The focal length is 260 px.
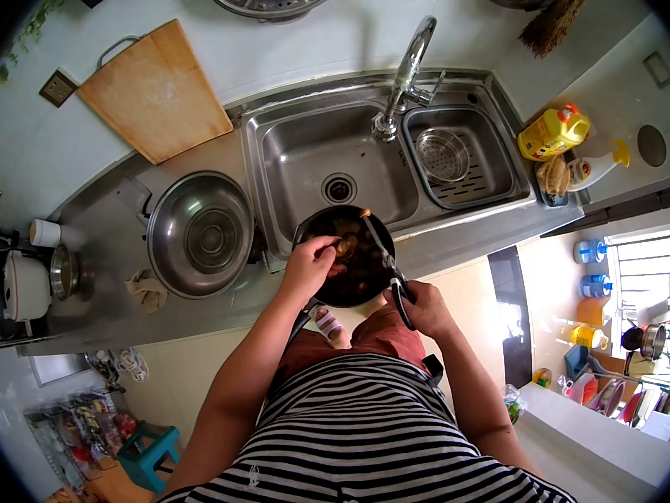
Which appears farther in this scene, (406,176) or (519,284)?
(519,284)

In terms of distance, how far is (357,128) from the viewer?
0.75 m

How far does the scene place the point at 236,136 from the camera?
584 mm

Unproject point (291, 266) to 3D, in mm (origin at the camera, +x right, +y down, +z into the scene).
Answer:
(-66, 22, 383)

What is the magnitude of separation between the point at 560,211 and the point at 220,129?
1.05 metres

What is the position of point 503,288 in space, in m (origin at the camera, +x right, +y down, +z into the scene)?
(1.012, 0.222, 1.303)

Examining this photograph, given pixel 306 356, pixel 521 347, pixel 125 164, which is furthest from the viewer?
pixel 521 347

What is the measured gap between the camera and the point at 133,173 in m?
0.56

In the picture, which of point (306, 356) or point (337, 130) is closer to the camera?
point (306, 356)

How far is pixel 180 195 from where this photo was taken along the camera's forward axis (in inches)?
19.81

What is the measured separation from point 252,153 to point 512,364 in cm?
184.2

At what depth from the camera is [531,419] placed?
0.89 meters

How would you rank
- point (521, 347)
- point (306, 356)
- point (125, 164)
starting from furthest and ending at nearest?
point (521, 347), point (125, 164), point (306, 356)

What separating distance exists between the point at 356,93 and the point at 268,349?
639mm

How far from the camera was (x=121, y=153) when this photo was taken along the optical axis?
1.631 feet

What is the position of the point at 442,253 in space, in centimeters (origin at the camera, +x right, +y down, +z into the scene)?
(25.2, 0.5, 56.7)

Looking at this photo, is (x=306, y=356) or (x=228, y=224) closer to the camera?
(x=306, y=356)

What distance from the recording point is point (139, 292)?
19.64 inches

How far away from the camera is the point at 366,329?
708 mm

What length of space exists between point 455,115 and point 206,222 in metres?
0.80

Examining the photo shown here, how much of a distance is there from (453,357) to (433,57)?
73.6cm

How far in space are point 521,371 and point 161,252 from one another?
2016mm

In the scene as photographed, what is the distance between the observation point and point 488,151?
670 millimetres
